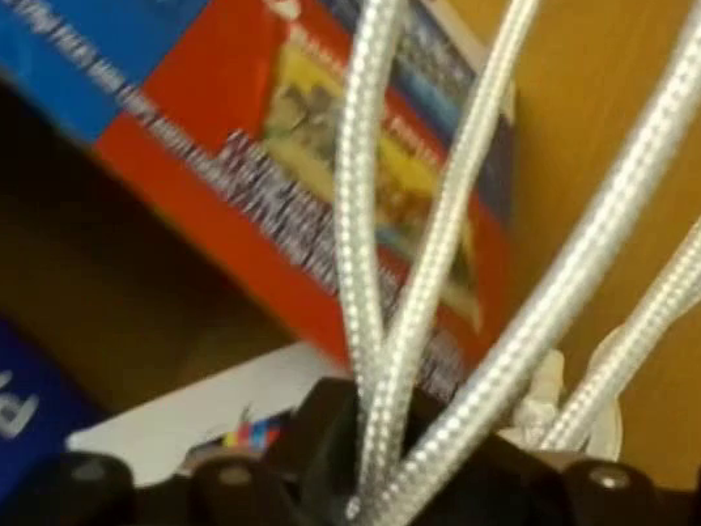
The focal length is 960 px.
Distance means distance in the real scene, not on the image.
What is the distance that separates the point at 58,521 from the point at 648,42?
1.093ft

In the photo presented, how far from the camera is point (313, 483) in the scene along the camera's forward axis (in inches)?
5.12

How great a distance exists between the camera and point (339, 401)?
0.152 m

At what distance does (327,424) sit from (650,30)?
287 millimetres

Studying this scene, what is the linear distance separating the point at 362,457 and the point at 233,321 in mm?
244

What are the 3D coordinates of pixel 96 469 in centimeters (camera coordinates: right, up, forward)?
(-3.2, -2.6, 11.8)

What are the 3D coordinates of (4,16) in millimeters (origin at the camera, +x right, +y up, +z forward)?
(-62, 44, 166)

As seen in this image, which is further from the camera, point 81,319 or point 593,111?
point 593,111

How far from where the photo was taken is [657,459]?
48.8 cm

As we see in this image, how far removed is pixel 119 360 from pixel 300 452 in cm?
24.9

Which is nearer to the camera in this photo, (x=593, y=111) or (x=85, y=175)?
(x=85, y=175)

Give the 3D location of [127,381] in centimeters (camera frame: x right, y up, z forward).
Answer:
(-8.8, -4.7, 36.8)

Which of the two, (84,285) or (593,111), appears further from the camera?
(593,111)

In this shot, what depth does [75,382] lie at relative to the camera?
35.6 centimetres

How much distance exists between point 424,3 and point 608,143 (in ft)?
0.408

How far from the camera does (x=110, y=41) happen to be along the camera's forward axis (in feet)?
0.606

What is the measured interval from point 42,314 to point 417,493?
24.8 cm

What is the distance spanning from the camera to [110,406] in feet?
1.198

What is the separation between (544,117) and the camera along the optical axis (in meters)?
0.410

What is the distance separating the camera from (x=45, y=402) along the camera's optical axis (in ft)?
1.098

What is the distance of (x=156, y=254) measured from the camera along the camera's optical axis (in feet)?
1.199
